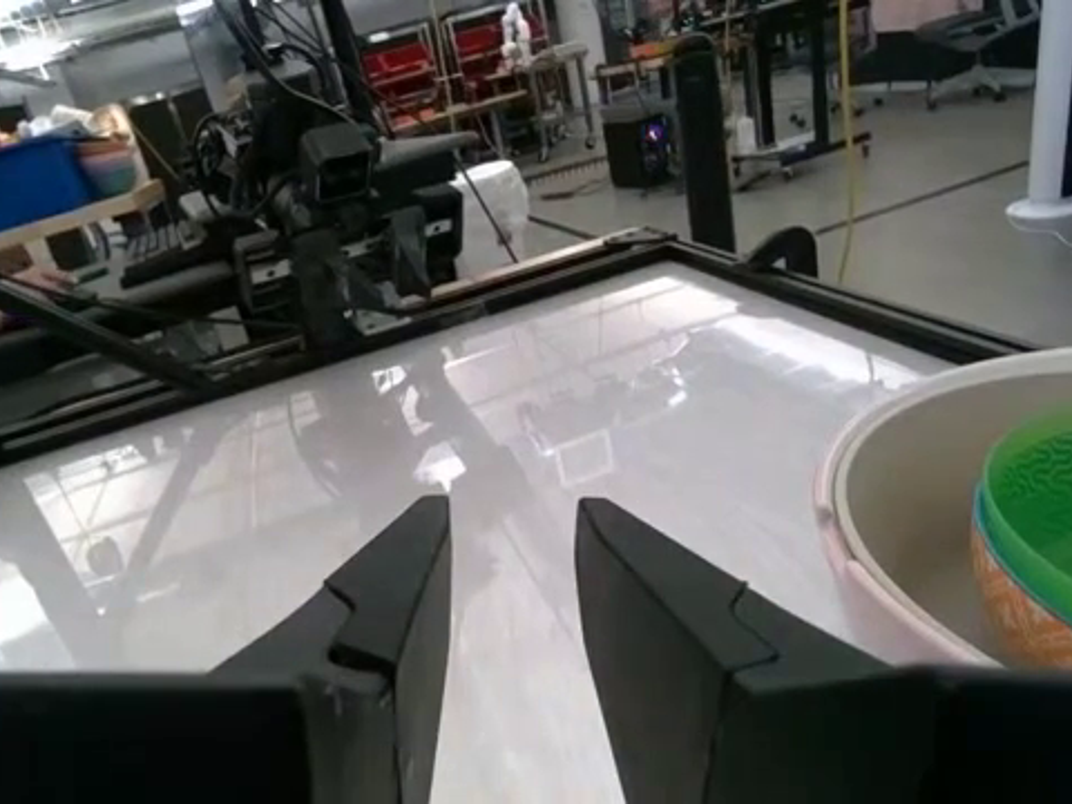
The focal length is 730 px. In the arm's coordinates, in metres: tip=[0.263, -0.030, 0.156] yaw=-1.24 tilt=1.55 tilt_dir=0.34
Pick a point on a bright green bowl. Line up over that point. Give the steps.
Bright green bowl: at (1064, 481)
Going straight down, the gripper lands: below the picture
Error right in the picture ≈ 0.181 m
Error up in the picture ≈ 0.122 m
Picture right, in the arm's axes = (cos(yaw), sin(yaw)) = (cos(-1.24), sin(-1.24)) = (0.325, -0.946)
Picture up, in the arm's axes = (-sin(yaw), cos(yaw)) = (0.946, 0.325)
Move = error right · picture right + error up · picture up = 0.181 · (0.325, -0.946) + 0.122 · (0.946, 0.325) = (0.174, -0.132) m
Target = tip + move = (0.263, -0.030) + (0.174, -0.132) = (0.437, -0.162) m
Length of the move = √(0.174² + (-0.132)²) = 0.218 m
Already lined up (within 0.02 m)? 0.218 ≥ 0.02, so no
